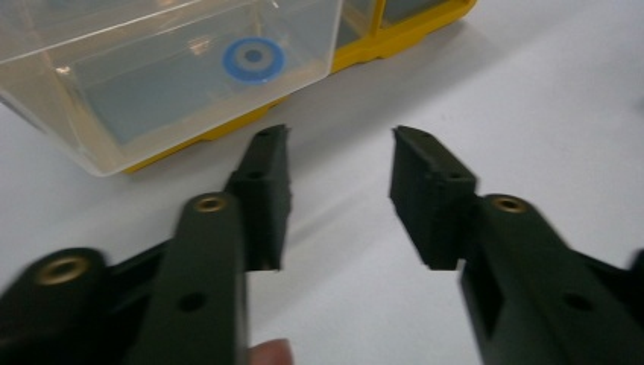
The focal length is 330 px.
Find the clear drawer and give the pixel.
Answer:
(173, 69)

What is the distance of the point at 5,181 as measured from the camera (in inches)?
9.77

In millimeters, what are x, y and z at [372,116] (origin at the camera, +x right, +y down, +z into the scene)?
(46, -61, 301)

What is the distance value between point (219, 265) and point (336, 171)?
0.701ft

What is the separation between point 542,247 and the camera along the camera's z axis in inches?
2.50

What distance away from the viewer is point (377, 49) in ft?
1.04

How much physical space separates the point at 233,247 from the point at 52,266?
0.112 ft

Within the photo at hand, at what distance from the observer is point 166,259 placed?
0.06 m

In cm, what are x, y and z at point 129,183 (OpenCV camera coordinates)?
(-14.9, 0.0, 25.4)

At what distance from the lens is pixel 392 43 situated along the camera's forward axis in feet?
1.07

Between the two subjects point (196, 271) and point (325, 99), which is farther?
point (325, 99)

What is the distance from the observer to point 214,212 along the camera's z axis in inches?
3.03

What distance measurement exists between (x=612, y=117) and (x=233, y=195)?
39.2cm

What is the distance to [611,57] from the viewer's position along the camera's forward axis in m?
0.36

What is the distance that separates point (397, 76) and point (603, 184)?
0.20m

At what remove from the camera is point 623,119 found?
31.9 centimetres

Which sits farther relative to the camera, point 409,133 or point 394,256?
point 394,256

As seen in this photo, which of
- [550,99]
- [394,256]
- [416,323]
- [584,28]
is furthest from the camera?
[584,28]
